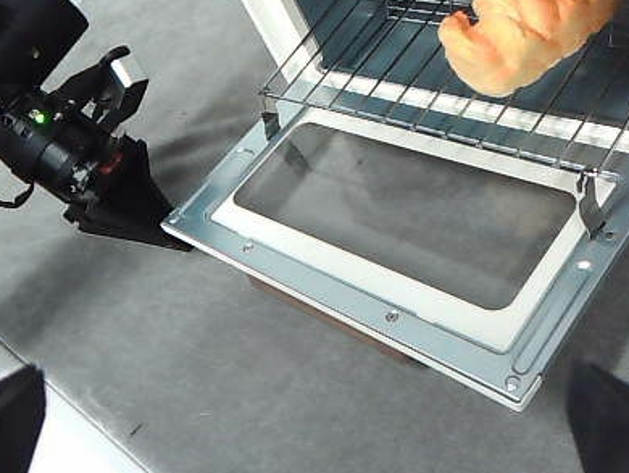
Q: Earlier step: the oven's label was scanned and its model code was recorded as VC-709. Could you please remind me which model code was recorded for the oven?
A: It was VC-709.
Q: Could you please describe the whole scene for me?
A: A small oven stands on a grey surface with its door open, and a piece of bread, perhaps a croissant, rests on its wire rack. On the left, a black robotic arm with a small green light has its gripper at the corner of the door. Dark gripper tips also show at the two lower corners of the view.
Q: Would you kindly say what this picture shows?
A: The picture shows a black robotic gripper beside the open door of a small oven with a piece of bread on its rack.
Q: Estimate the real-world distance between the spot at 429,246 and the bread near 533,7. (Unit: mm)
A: 163 mm.
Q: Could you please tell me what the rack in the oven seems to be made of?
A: The rack appears to be made of metal wire.
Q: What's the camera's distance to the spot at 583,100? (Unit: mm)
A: 475 mm.
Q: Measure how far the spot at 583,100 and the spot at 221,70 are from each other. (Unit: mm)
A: 356 mm.
